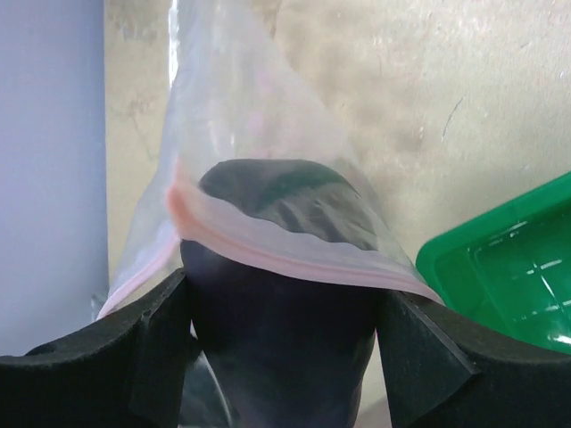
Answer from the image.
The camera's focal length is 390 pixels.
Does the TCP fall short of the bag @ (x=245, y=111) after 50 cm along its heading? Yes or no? no
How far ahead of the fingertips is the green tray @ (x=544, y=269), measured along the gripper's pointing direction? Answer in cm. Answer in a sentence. The remaining forward travel before the fingers are even with the green tray @ (x=544, y=269) is 6.1 cm.
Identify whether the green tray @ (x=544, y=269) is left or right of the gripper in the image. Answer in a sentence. Aligning the TCP with the green tray @ (x=544, y=269) requires a shift to the right.
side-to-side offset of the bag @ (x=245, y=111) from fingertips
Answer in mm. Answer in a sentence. In the left-right direction, the bag @ (x=245, y=111) is displaced from the claw by 42 mm to the left.
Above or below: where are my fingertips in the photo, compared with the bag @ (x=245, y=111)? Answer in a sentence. In the photo, the fingertips are below the bag @ (x=245, y=111).
